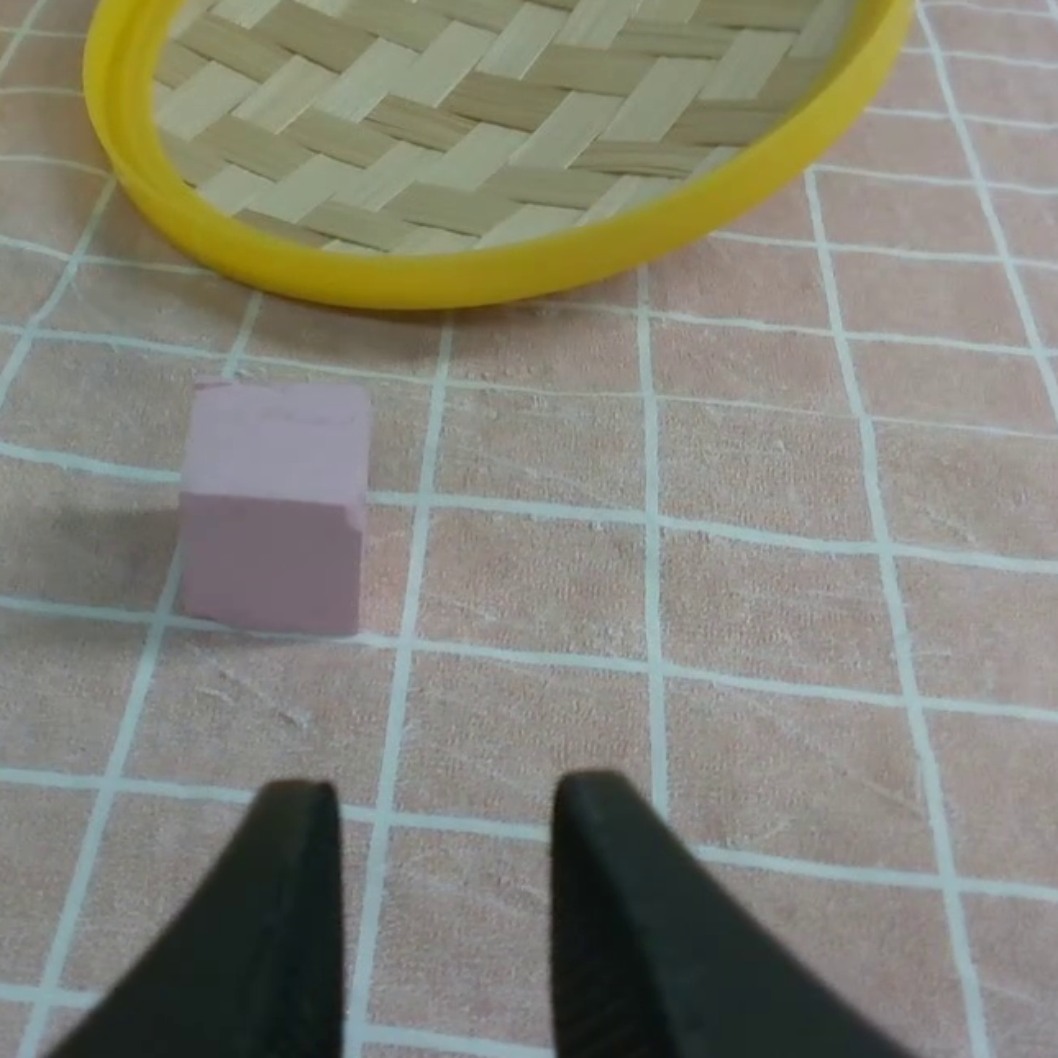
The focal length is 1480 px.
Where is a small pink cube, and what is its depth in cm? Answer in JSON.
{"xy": [281, 437], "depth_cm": 27.7}
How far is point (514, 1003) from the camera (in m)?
0.23
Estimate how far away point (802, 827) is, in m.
0.26
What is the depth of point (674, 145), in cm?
36.6
